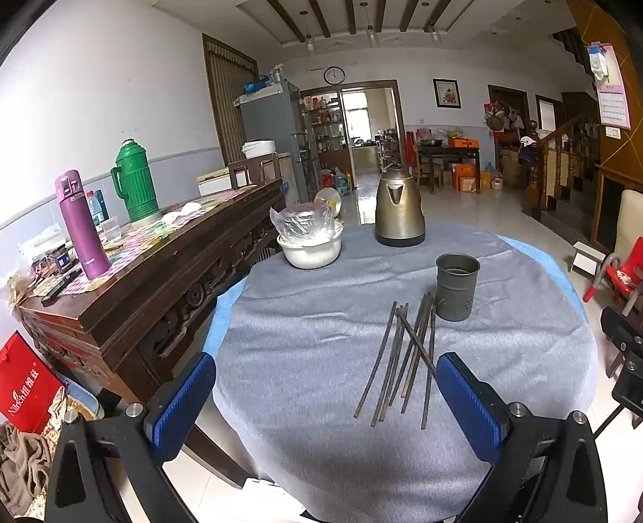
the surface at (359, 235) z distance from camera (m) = 0.86
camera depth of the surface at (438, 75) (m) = 3.42
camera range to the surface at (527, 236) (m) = 1.97
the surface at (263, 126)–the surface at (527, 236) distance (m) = 3.12
